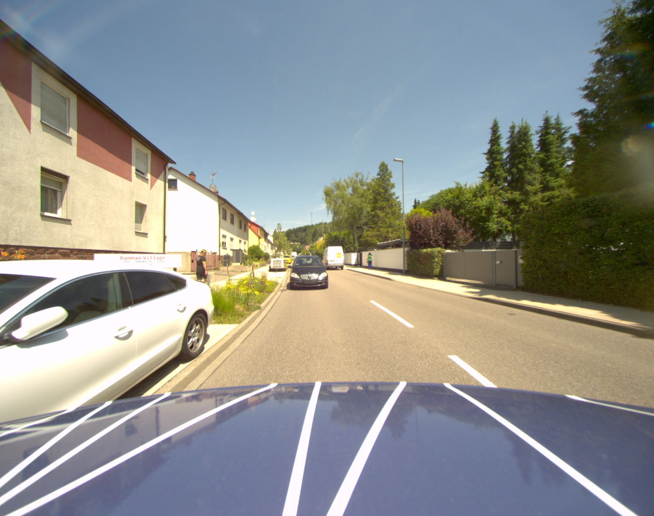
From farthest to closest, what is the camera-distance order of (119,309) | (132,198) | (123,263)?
1. (132,198)
2. (123,263)
3. (119,309)

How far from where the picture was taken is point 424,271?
602 inches

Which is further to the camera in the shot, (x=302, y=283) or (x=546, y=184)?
(x=546, y=184)

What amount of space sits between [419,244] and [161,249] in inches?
602

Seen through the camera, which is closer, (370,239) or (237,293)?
(237,293)

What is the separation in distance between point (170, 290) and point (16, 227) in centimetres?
721

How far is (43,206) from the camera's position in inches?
303

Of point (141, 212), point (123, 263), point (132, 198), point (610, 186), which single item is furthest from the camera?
point (141, 212)

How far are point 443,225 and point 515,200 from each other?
688 cm

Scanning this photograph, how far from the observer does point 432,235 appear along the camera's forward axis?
1581 centimetres

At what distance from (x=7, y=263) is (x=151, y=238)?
795cm

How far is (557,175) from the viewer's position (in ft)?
64.0

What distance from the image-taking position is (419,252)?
16.2 metres

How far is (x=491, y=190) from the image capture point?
20143 millimetres

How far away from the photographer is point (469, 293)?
33.6 ft

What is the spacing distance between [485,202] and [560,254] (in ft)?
37.9

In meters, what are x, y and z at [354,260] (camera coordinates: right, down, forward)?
(3.83, 0.30, 34.96)

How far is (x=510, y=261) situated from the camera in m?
10.0

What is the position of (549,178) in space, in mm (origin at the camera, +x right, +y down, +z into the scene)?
(16413, -5882, 19096)

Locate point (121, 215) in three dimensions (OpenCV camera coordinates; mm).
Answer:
(-8906, -1836, 10563)

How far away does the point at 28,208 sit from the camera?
6780 millimetres

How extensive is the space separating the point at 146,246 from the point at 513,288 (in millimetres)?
16556

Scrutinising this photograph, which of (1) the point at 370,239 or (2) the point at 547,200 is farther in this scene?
(1) the point at 370,239
